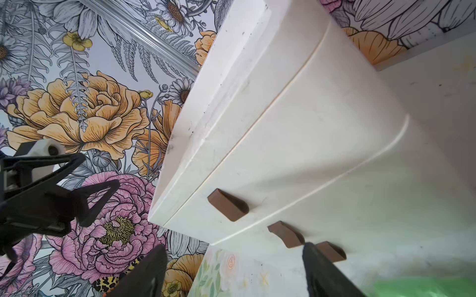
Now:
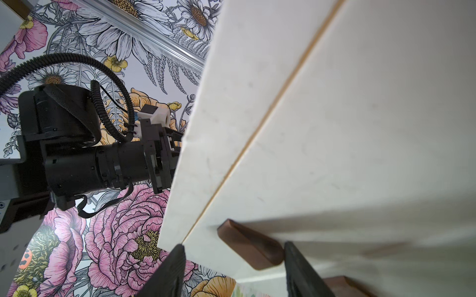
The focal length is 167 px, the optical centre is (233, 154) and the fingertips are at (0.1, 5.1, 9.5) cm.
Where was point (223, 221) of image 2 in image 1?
[213, 190]
